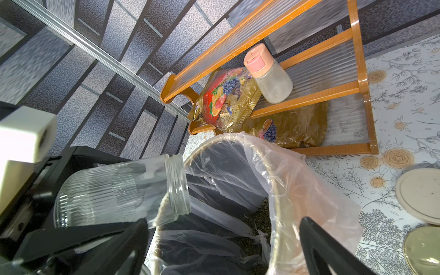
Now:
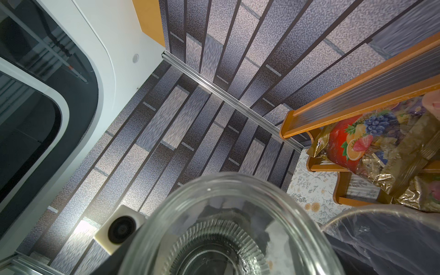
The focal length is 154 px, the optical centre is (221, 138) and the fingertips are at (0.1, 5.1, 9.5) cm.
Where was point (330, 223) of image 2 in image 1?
[186, 162]
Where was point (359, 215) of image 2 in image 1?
[203, 150]
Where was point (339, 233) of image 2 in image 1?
[191, 169]
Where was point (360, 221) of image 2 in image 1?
[205, 154]
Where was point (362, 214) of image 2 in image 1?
[205, 147]
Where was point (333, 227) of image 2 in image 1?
[188, 165]
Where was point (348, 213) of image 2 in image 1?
[197, 150]
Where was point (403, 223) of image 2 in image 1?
[227, 147]
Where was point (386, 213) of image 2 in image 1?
[217, 141]
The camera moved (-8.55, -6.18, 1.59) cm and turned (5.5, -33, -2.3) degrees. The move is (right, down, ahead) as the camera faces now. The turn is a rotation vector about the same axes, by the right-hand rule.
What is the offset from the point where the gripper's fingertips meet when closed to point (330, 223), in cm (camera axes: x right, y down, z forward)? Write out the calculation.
Same point in image 1: (186, 162)
Lens distortion: small
With the camera's turn undone = (186, 162) rotated by (-5.5, 33, 2.3) degrees = (277, 179)
Shift in x = 277 − 330 = -53 px
Pixels from centre = 277 − 221 = 56 px
Depth = (focal length × move right − pixels from centre × move ahead) ÷ shift = (154 × (-8.55) − 56 × 1.59) ÷ (-53) = (-1316.7 − 89.04) ÷ (-53) = -1405.74 ÷ (-53) = 26.5 cm
Right of the camera ≈ 18.6 cm
Down from the camera ≈ 13.6 cm
Offset = (right, down, depth) − fingertips = (18.6, 13.6, 26.5) − (0.1, 5.1, 9.5) = (18.5, 8.5, 17.0) cm
Would the fingertips close on that exact spot? no
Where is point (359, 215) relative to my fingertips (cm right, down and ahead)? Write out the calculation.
Same point in image 1: (203, 150)
Lens distortion: small
With the camera's turn undone = (203, 150) rotated by (-5.5, 33, 2.3) degrees = (297, 169)
Shift in x = 297 − 359 = -62 px
Pixels from centre = 297 − 221 = 76 px
Depth = (focal length × move right − pixels from centre × move ahead) ÷ shift = (154 × (-8.55) − 76 × 1.59) ÷ (-62) = (-1316.7 − 120.84) ÷ (-62) = -1437.54 ÷ (-62) = 23.2 cm
Right of the camera ≈ 20.7 cm
Down from the camera ≈ 10.9 cm
Offset = (right, down, depth) − fingertips = (20.7, 10.9, 23.2) − (0.1, 5.1, 9.5) = (20.6, 5.8, 13.7) cm
Would the fingertips close on that exact spot? no
